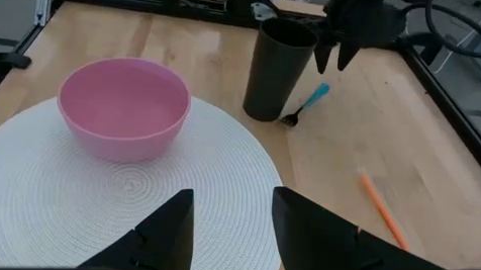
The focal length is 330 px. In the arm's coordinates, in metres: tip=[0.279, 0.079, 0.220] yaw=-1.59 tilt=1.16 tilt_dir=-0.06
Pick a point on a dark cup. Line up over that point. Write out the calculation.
Dark cup: at (277, 68)
Where the gripper would land: below the picture
Error right in the picture ≈ 0.102 m
Error up in the picture ≈ 0.306 m
Picture right, in the arm's axes = (cos(yaw), sin(yaw)) = (cos(-1.59), sin(-1.59)) = (-0.019, -1.000)
Picture up, in the arm's axes = (-sin(yaw), cos(yaw)) = (1.000, -0.019)
Move = error right × picture right + error up × picture up = 0.102 × (-0.019, -1.000) + 0.306 × (1.000, -0.019) = (0.304, -0.108) m
Goal = tip + move = (0.279, 0.079) + (0.304, -0.108) = (0.583, -0.029) m
Distance to move = √(0.304² + (-0.108)²) = 0.323 m
Lined up already (within 0.02 m)? 0.323 ≥ 0.02, so no
